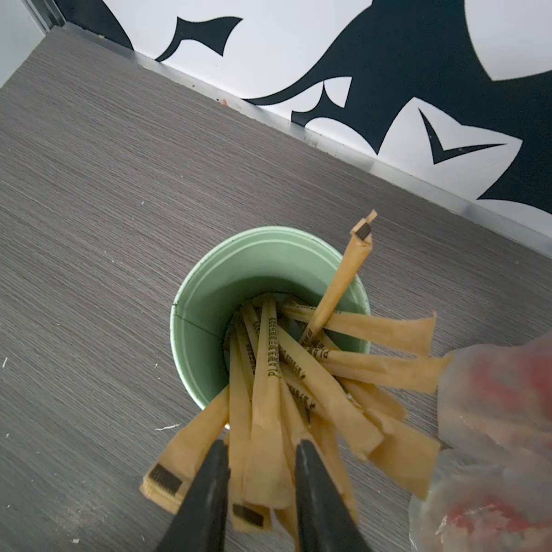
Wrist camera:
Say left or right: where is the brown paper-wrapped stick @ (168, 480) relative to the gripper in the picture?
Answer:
Left
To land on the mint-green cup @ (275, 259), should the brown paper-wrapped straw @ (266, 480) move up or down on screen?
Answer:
Up
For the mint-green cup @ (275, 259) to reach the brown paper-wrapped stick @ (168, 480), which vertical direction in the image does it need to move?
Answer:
Down
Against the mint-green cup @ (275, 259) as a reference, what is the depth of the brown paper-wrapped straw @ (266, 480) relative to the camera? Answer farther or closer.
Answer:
Closer
